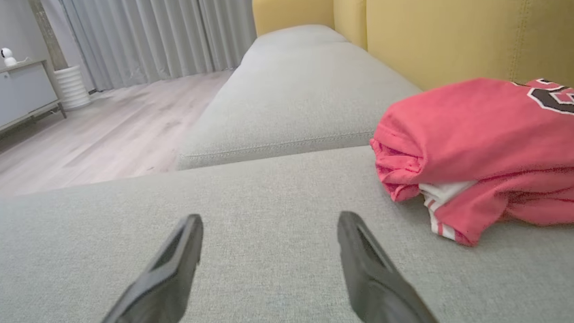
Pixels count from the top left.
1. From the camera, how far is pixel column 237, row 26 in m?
The photo places pixel column 237, row 26 at a depth of 3.560 m.
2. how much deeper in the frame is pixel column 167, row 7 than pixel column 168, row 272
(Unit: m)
Pixel column 167, row 7 is farther from the camera than pixel column 168, row 272 by 3.416 m.
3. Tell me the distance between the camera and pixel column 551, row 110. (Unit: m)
Pixel column 551, row 110 has a depth from the camera of 0.286 m.
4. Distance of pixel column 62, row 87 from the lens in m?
From where the picture was taken, pixel column 62, row 87 is about 2.905 m away.
